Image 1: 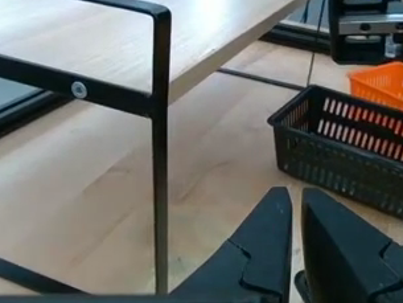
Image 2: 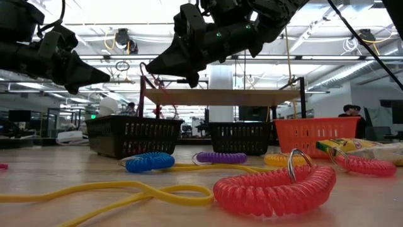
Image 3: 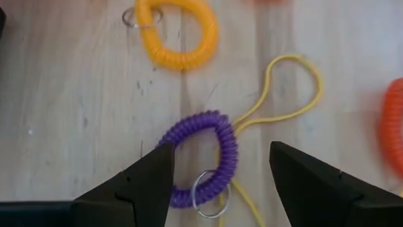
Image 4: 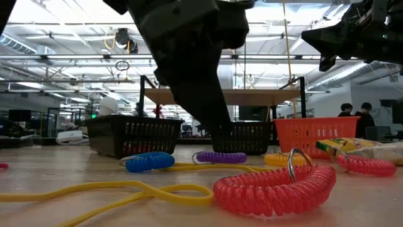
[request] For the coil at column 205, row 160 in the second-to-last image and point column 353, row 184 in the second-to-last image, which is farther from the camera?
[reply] the coil at column 205, row 160 in the second-to-last image
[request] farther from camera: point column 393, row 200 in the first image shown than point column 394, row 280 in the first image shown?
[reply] yes
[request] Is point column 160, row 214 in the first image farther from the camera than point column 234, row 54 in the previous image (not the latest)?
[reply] yes
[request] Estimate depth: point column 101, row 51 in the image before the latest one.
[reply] about 15.8 centimeters
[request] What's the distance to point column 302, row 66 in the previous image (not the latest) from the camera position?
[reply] about 16.4 centimeters
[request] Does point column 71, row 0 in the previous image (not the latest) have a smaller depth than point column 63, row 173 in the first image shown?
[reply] yes
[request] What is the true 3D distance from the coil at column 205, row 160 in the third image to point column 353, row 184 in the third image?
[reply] about 9.2 centimeters
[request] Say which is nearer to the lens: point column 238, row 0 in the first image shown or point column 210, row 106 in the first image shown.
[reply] point column 238, row 0 in the first image shown
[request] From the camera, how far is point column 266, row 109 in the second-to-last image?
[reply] about 15.7 centimeters
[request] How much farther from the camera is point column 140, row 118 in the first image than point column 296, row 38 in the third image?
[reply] 30.5 centimeters
